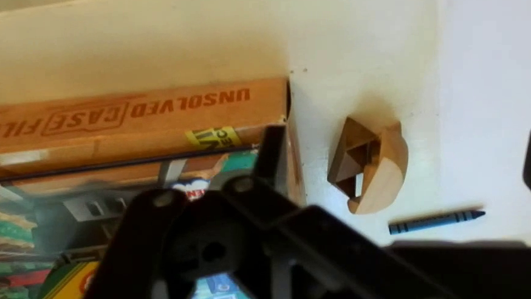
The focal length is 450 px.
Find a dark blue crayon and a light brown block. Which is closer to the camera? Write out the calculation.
Dark blue crayon: at (435, 221), depth ≈ 39.4 cm
Light brown block: at (387, 173), depth ≈ 30.6 cm
Depths: 30.6 < 39.4
Closer: light brown block
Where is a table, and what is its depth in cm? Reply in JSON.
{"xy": [353, 35], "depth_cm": 29.8}
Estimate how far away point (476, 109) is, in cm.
33.8
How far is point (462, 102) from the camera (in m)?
0.33
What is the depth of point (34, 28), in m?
0.28
